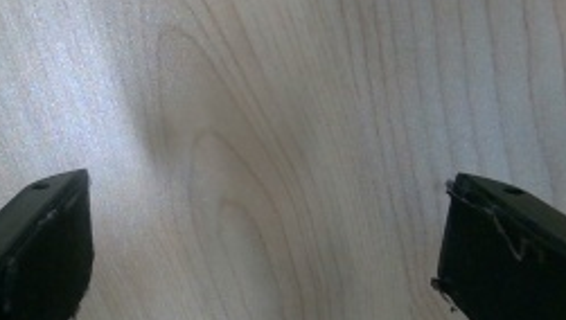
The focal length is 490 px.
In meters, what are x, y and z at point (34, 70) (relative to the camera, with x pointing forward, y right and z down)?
(0.128, -0.068, -0.025)

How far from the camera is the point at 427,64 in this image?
14.2 centimetres

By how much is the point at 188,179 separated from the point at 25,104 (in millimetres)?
50

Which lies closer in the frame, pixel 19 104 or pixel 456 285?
pixel 456 285

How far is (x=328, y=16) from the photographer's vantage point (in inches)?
5.34

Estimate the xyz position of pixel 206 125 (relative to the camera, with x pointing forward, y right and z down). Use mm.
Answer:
(138, -22, -10)

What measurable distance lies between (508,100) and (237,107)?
0.076 m

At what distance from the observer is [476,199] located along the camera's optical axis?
0.314 ft

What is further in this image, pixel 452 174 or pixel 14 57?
pixel 452 174

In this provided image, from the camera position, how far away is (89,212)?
99 mm

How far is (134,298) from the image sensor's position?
0.485ft

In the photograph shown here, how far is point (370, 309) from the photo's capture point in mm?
159

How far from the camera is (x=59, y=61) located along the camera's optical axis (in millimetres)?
129

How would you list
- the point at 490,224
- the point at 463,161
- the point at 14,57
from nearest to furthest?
the point at 490,224, the point at 14,57, the point at 463,161

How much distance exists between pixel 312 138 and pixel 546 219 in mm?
69

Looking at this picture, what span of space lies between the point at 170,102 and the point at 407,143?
69 mm

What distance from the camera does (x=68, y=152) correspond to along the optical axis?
0.135 metres

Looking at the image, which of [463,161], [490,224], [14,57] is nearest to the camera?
[490,224]

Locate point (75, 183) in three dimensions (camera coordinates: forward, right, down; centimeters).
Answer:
(9.1, -4.0, 0.5)

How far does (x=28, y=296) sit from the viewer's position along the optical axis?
68 millimetres

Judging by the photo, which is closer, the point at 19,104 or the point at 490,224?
the point at 490,224

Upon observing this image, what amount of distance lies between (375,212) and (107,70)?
88 millimetres

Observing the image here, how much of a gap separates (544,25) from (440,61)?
0.094 feet
